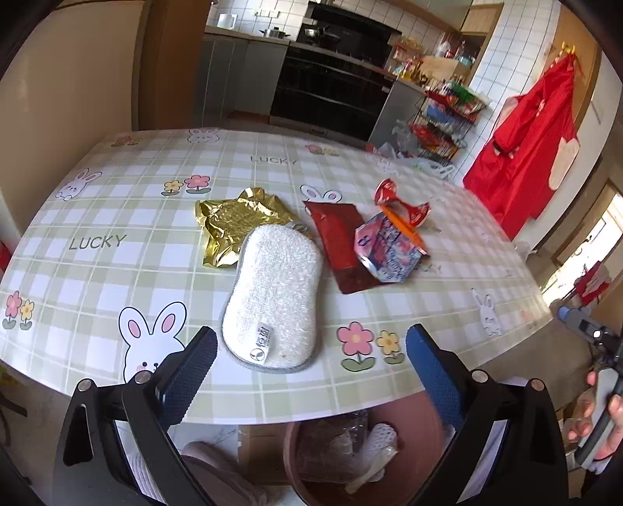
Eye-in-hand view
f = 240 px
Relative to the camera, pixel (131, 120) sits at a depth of 0.480 m.
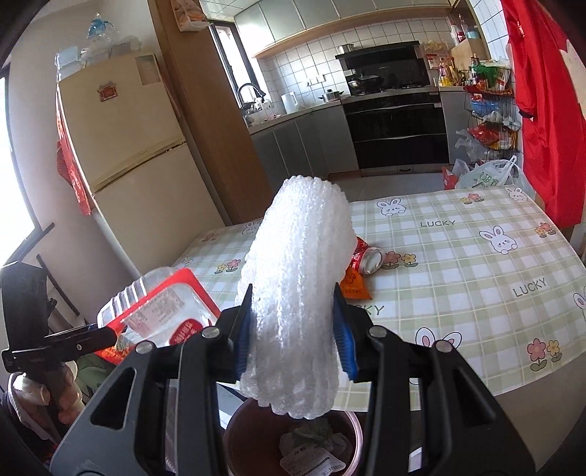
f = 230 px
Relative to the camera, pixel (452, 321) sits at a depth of 0.265 m.
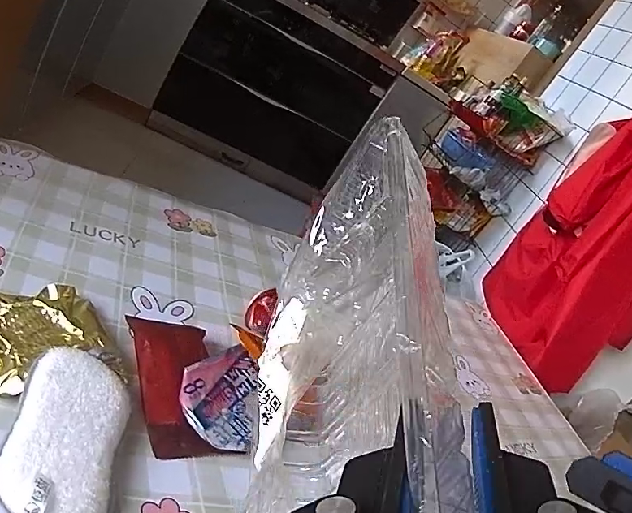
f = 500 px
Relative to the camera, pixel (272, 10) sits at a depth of 1.944 m.
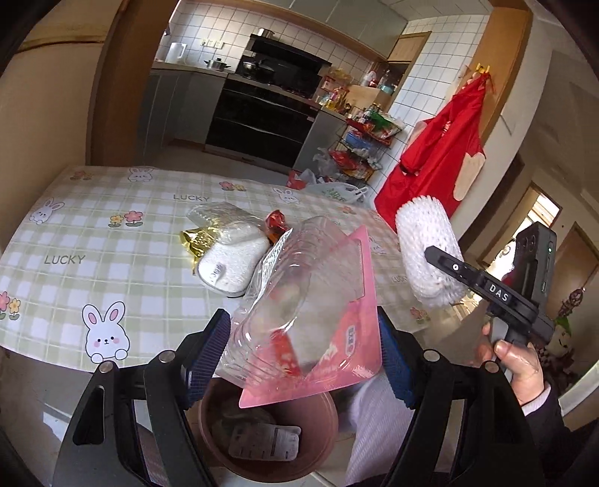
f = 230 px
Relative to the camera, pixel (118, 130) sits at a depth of 0.605 m.
